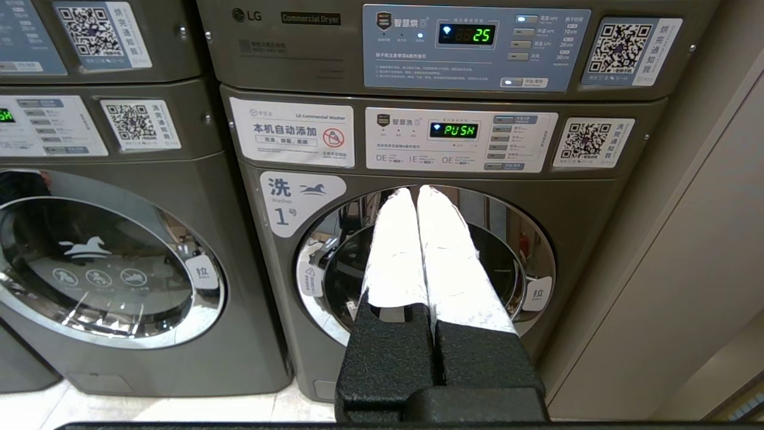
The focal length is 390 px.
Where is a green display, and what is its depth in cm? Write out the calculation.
Pixel: (441, 129)
Opposite edges: (430, 129), (477, 131)
Size in the image = sqrt((477 - 430)**2 + (131 - 129)**2) = 47 px
Real size ~ 6.8 cm
Distance = focal length * real size / size in the image = 390 * 6.8 / 47 = 56.4 cm
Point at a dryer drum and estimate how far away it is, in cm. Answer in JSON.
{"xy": [513, 246], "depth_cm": 72.1}
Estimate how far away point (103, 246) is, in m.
0.783
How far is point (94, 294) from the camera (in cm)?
87.1
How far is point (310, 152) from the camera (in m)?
0.608
